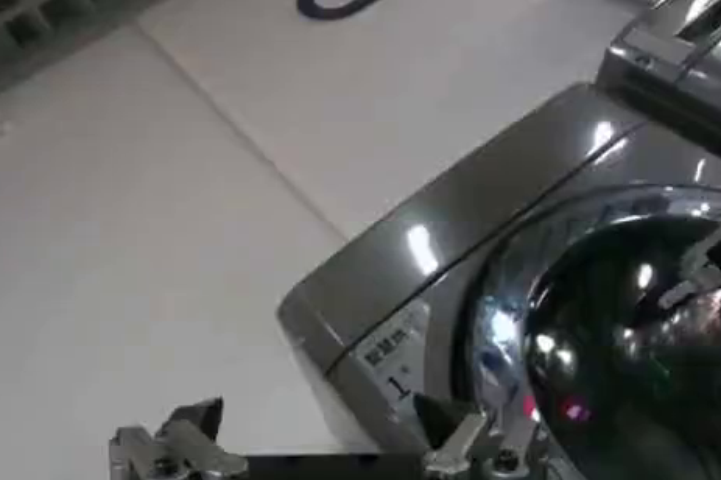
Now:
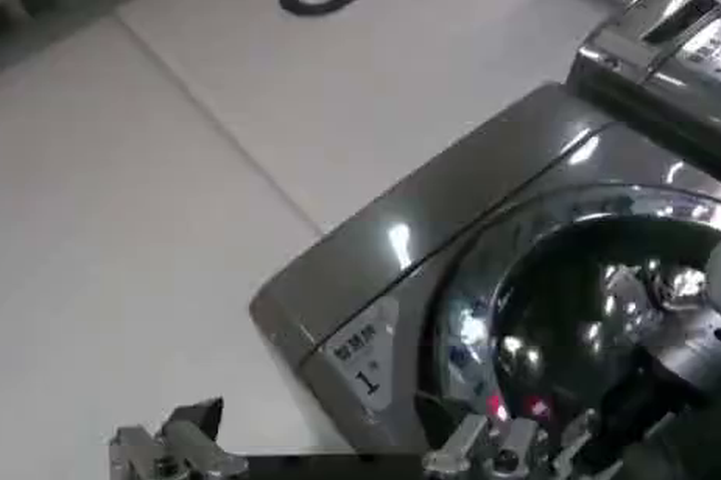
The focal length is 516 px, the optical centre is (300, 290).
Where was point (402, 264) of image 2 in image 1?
[433, 266]
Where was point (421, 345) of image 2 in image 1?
[453, 349]
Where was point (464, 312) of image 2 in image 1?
[496, 316]
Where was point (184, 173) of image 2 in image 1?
[204, 178]
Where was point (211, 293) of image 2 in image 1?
[232, 298]
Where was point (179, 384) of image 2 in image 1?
[201, 388]
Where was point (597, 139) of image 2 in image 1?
[629, 140]
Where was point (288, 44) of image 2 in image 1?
[307, 49]
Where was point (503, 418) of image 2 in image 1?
[539, 423]
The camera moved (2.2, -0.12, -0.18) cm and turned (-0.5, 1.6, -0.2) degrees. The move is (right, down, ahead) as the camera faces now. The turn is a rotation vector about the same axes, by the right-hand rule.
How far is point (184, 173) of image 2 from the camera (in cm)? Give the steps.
In image 1: (204, 178)
Lens distortion: small
With the camera's turn undone = (204, 178) rotated by (0.5, -1.6, 0.2) degrees = (189, 172)
Disparity in x = 189 − 184 = 5 px, too small to triangulate
Depth by eye ≈ 194.5 cm
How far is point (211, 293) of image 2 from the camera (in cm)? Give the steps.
In image 1: (232, 298)
Lens distortion: small
With the camera's turn undone = (232, 298) rotated by (0.5, -1.6, 0.2) degrees = (217, 293)
Disparity in x = 217 − 211 = 6 px, too small to triangulate
Depth by eye ≈ 166.6 cm
